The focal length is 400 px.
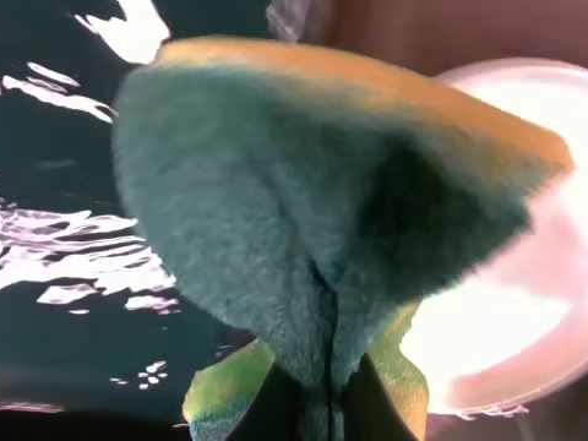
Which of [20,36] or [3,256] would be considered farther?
[3,256]

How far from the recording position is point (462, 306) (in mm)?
215

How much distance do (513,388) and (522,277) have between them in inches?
3.00

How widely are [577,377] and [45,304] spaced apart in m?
0.310

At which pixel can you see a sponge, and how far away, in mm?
(299, 210), 79 mm

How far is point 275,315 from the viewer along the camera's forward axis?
0.079 meters

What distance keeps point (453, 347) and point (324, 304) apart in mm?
182

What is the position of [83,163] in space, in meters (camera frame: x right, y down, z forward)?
(-0.092, -0.025, 0.182)

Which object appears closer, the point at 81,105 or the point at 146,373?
the point at 81,105

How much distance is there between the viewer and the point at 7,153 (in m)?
0.180

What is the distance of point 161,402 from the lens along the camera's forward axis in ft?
0.773

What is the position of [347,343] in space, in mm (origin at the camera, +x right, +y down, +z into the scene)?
(10, 24, 76)

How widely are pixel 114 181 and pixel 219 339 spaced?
98 mm

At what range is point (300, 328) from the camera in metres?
0.076

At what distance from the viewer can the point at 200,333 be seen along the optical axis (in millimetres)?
218

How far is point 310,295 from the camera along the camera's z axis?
0.254ft

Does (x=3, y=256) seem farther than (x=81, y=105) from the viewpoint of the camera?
Yes

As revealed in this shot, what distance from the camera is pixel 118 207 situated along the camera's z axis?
190 millimetres
